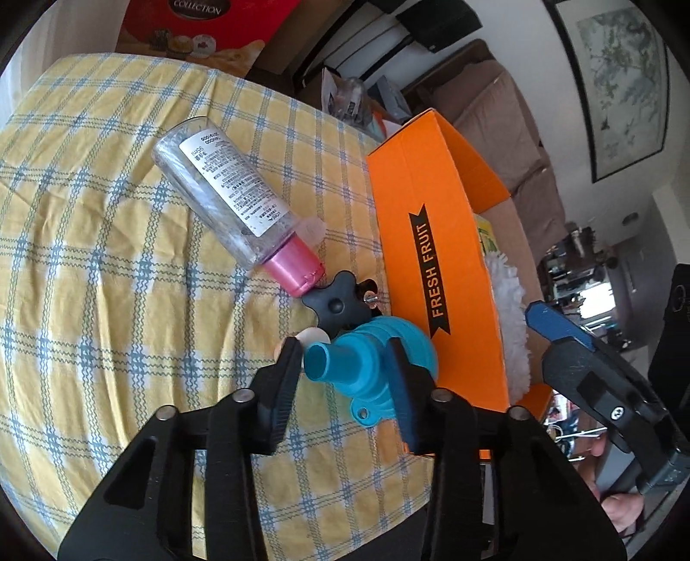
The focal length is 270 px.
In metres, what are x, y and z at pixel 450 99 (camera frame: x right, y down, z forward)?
(0.388, -0.636, 0.702)

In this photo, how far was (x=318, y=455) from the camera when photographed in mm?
135

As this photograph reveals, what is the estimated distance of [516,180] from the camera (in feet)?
2.880

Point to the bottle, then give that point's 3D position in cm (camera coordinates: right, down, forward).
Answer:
(232, 203), at (-5.3, -3.9, 11.9)

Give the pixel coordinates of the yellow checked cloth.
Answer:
(108, 267)

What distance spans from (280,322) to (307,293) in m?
0.023

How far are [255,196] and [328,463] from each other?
16.1 centimetres

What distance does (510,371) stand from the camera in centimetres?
21.8

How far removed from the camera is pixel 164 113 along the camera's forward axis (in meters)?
0.126

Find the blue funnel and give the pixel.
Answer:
[365,363]

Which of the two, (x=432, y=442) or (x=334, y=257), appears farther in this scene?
(x=334, y=257)

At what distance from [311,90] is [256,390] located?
622 millimetres

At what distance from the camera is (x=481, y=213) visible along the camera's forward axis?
1.170 ft

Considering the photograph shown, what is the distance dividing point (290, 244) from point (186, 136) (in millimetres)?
85

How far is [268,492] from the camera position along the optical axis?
0.355 feet

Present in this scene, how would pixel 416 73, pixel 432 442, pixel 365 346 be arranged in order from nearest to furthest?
pixel 432 442, pixel 365 346, pixel 416 73

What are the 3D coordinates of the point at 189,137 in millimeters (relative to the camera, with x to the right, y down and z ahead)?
(-79, -76, 108)

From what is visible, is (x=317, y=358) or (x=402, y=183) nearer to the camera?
(x=317, y=358)

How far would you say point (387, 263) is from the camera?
22.0 centimetres

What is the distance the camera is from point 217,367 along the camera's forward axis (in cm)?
11.9
